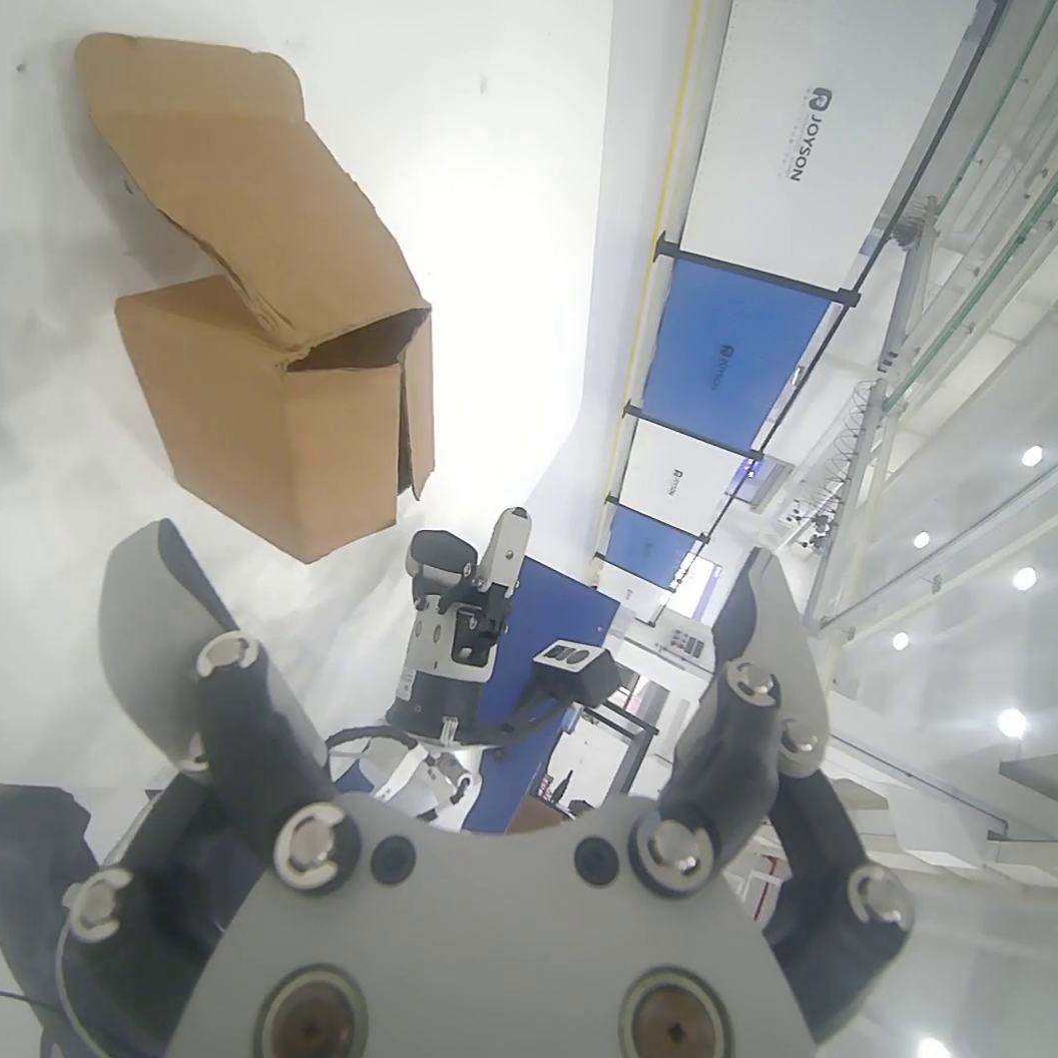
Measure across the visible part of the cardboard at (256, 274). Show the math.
Real span ≈ 17.3 cm
Opposite edges: (167, 41), (358, 537)
Span in pixels = √((358 - 167)² + (537 - 41)²) = 532 px
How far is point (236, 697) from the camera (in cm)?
7.7
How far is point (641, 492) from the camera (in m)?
4.712
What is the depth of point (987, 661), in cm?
417.2
